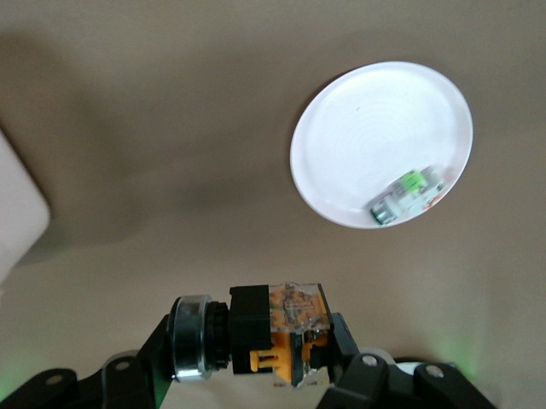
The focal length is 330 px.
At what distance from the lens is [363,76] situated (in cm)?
31.2

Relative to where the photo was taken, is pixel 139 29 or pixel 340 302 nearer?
pixel 139 29

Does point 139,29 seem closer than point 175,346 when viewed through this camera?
No

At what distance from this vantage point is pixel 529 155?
35.4 cm

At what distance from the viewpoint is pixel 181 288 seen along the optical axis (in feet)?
1.60

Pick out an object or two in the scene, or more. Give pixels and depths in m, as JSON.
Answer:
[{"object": "orange switch", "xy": [276, 328], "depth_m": 0.128}, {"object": "pink plate", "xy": [375, 136], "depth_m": 0.348}]

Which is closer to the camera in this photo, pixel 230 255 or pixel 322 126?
pixel 322 126

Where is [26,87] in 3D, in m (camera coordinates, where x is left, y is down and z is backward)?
(0.259, -0.124, -0.341)

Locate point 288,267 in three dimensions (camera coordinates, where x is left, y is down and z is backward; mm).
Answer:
(-19, 86, -455)

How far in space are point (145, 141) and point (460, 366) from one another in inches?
23.89

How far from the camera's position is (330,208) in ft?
1.28

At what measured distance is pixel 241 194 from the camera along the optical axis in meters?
0.40

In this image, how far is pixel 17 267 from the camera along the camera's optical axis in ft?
1.57

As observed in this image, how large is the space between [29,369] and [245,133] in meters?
0.64

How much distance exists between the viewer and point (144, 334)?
0.55 metres

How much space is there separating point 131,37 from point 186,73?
0.06 m

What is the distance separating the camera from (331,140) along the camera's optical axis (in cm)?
35.1

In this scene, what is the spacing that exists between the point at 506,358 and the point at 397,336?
7.61 inches
